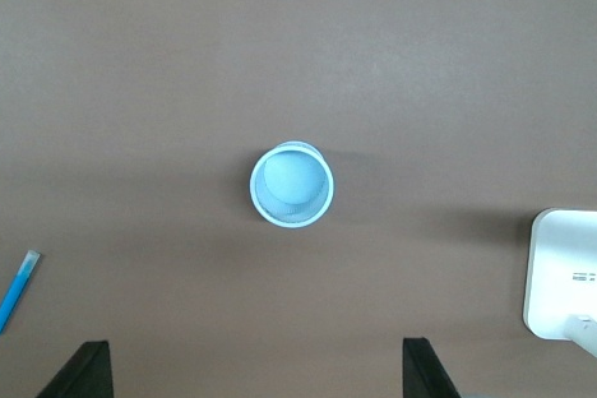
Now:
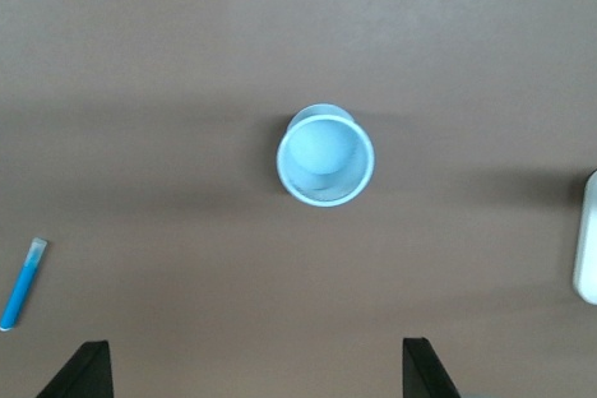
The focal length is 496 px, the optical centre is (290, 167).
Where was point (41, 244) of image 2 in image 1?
[34, 256]
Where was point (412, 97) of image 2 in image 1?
[375, 139]
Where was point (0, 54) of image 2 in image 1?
[18, 83]
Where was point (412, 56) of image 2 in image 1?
[376, 103]
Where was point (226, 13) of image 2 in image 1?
[216, 58]
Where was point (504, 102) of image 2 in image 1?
[456, 147]
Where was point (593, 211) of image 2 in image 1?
[538, 249]
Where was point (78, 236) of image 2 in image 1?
[69, 250]
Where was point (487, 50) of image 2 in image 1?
[441, 100]
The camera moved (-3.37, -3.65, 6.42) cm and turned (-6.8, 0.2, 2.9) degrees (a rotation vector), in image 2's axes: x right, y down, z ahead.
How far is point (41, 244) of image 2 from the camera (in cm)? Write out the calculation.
Same point in image 1: (34, 256)
Lens distortion: small
Corrected for the turn = (34, 256) rotated by (6.8, -0.2, -2.9) degrees = (39, 209)
Parallax in y = 209 - 244 = -35 px
Pixels from centre = 209 - 167 = 42 px
Depth = (focal length * move down - pixels from centre * move ahead) / parallax = (496 * (-3.65) - 42 * 6.42) / (-35) = (-1810.4 - 269.64) / (-35) = -2080.04 / (-35) = 59.4 cm
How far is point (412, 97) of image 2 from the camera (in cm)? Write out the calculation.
Same point in image 1: (375, 139)
Lens distortion: small
Corrected for the turn = (375, 139) rotated by (6.8, -0.2, -2.9) degrees = (371, 75)
Parallax in x = 371 - 412 = -41 px
Pixels from centre = 371 - 290 = 81 px
Depth = (focal length * move right - pixels from centre * move ahead) / parallax = (496 * (-3.37) - 81 * 6.42) / (-41) = (-1671.52 - 520.02) / (-41) = -2191.54 / (-41) = 53.5 cm
